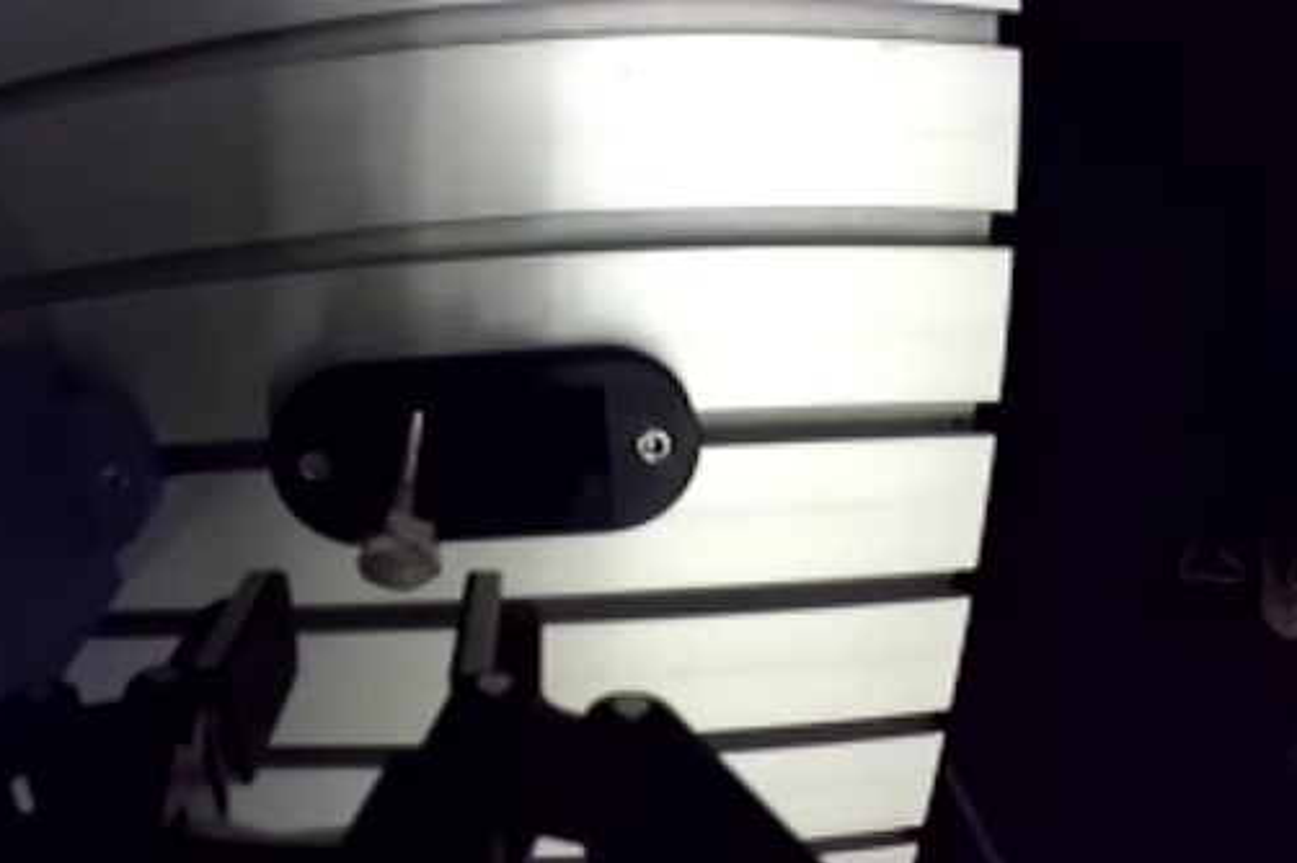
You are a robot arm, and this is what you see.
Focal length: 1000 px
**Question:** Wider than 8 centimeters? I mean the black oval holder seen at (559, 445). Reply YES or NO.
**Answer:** NO

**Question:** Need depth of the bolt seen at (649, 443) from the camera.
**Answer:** 23 centimeters

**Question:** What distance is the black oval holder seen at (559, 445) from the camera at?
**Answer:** 22 centimeters

